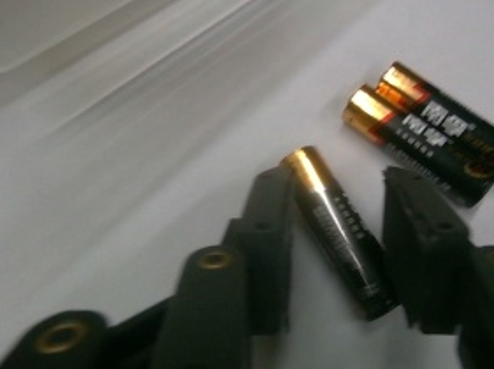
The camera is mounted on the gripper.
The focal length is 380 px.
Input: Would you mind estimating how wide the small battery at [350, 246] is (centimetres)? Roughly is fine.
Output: 1 cm
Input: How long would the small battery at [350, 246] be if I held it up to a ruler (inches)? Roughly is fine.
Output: 2 in
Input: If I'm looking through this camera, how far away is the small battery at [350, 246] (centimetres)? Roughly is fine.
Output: 9 cm
